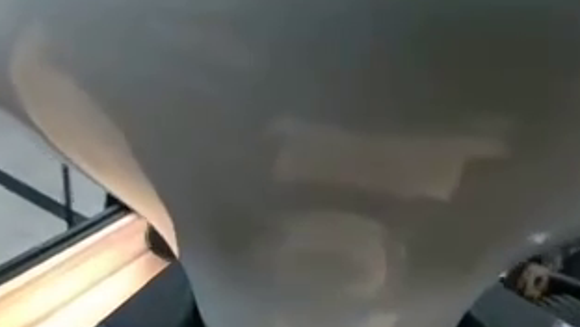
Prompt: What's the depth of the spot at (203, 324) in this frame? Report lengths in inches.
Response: approximately 3.1 in

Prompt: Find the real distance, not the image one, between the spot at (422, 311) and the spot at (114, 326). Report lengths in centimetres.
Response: approximately 3.7 cm

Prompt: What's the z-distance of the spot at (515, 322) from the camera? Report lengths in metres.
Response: approximately 0.077 m

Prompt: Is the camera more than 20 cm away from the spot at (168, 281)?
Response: no

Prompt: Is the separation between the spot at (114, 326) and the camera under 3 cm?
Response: no

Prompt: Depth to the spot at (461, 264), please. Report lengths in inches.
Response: approximately 2.5 in

